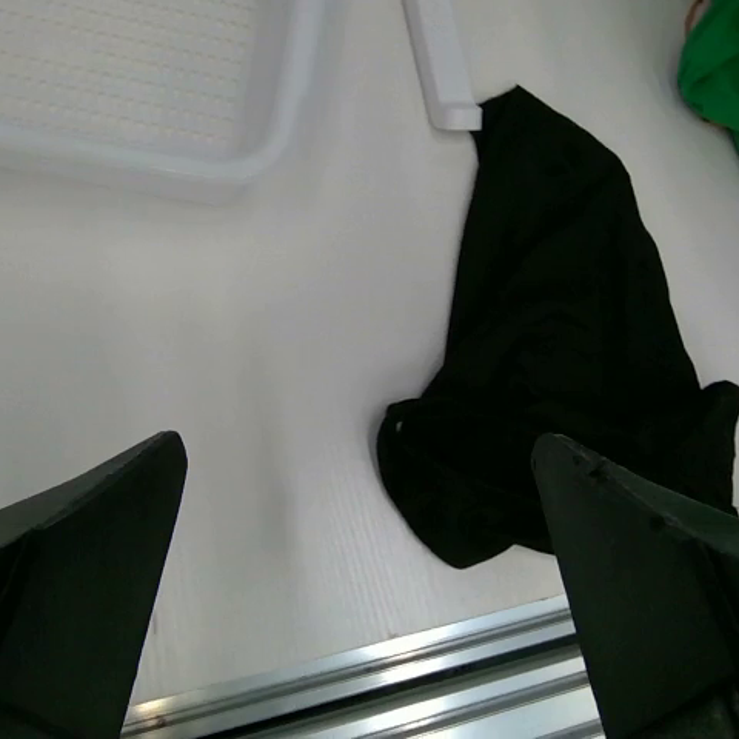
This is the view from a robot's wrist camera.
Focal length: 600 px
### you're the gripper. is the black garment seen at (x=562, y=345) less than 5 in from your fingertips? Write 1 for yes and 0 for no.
0

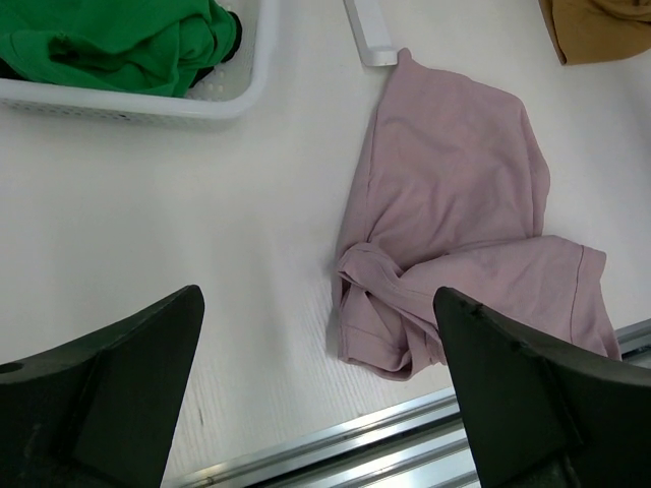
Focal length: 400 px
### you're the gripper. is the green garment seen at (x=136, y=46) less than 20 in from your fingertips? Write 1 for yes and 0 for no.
1

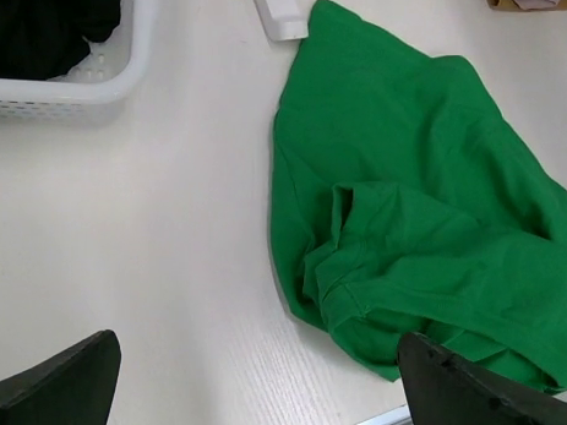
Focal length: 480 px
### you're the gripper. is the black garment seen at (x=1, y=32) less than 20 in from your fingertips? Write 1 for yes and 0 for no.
1

